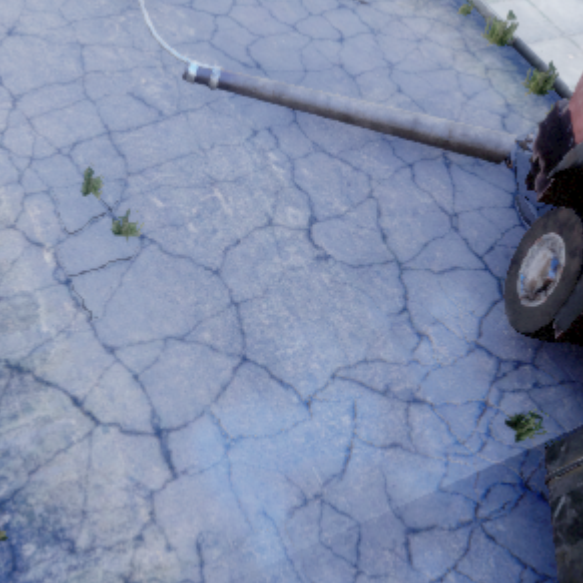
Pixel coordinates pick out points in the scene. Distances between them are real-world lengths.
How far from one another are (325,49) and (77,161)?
4030mm

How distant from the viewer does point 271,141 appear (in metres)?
7.80

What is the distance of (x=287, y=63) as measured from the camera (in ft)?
28.5

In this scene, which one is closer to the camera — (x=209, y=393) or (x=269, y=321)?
(x=209, y=393)

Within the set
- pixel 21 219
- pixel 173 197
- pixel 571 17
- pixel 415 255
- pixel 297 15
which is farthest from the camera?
pixel 571 17

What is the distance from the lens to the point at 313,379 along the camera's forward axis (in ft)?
20.3

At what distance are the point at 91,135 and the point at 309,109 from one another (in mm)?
2682

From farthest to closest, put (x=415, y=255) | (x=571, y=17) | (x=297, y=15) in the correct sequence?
(x=571, y=17) > (x=297, y=15) > (x=415, y=255)

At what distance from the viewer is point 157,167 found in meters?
7.09

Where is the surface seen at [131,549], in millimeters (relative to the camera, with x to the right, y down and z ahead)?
(-1272, 2030, 4843)

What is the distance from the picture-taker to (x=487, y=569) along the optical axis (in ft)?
18.6

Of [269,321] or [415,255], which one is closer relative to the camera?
[269,321]

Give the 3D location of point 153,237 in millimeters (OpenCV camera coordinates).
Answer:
(-1471, -564, 6540)

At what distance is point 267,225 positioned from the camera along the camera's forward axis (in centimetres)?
706

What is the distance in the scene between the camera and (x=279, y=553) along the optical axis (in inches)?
205

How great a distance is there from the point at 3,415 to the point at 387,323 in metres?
3.84

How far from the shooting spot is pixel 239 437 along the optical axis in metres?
5.63

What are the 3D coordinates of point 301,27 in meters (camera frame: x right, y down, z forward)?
(0.05, -3.69, 9.22)

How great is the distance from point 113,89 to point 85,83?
1.15ft

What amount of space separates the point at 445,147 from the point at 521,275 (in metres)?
2.08

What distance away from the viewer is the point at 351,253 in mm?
7168

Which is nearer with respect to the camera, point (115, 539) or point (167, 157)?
point (115, 539)

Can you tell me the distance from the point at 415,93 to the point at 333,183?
2214 millimetres
